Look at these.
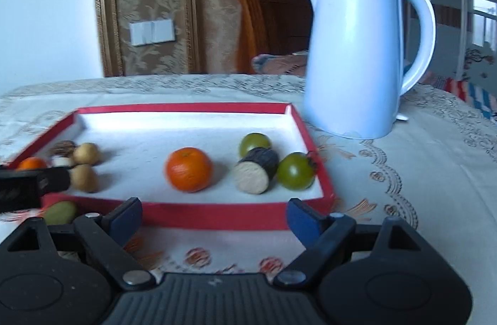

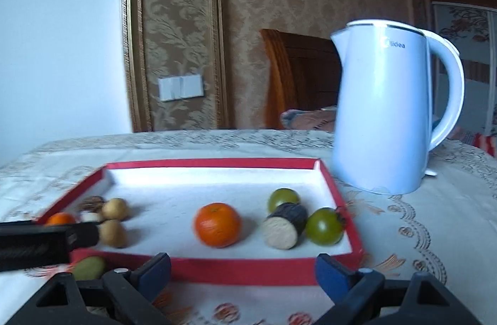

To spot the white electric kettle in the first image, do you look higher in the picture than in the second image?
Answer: yes
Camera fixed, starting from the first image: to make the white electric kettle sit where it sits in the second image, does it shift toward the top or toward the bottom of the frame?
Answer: toward the bottom
